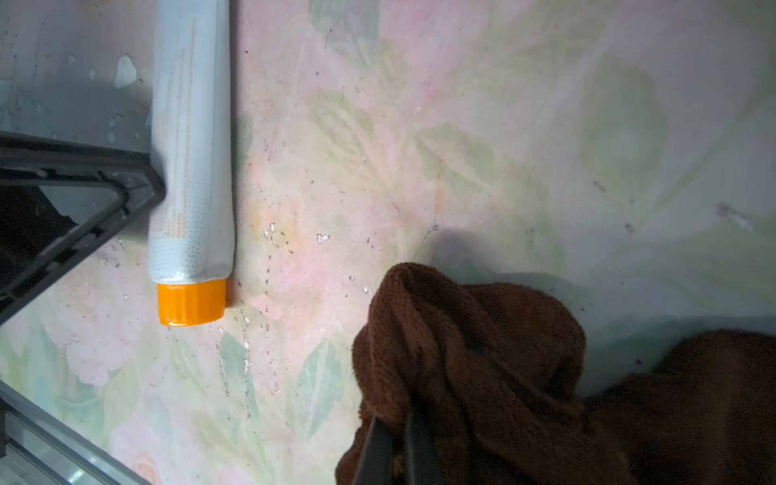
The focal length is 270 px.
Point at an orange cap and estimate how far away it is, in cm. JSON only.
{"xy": [191, 302], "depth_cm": 13.8}
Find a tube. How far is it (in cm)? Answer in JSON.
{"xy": [191, 146], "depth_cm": 13.3}
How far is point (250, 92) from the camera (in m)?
0.14
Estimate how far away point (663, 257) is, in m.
0.09
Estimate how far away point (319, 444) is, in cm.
14.2
